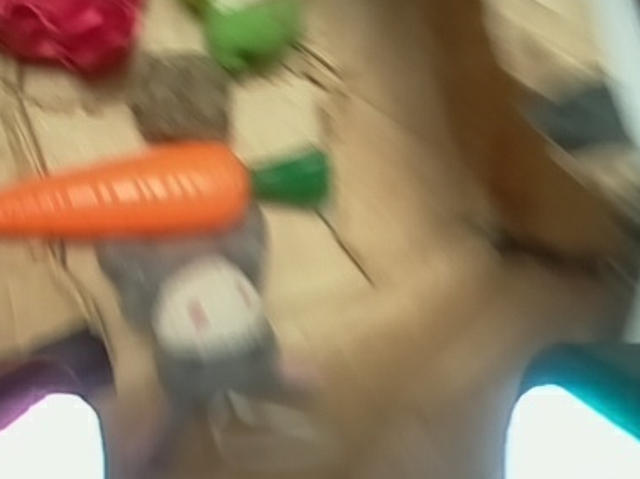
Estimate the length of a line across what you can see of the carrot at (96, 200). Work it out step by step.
Actual size ≈ 2.3 cm
Edges: (94, 166), (99, 237)
Size in pixels = √((99 - 94)² + (237 - 166)²) = 71 px
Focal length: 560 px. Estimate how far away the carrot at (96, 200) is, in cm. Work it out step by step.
Distance from the camera = focal length × actual size / size in pixels = 560 × 2.3 / 71 = 18.1 cm
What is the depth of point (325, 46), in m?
0.221
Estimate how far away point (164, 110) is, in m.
0.188
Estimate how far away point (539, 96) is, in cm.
13.1
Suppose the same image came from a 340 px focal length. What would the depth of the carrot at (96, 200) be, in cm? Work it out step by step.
Distance from the camera = focal length × actual size / size in pixels = 340 × 2.3 / 71 = 11.0 cm
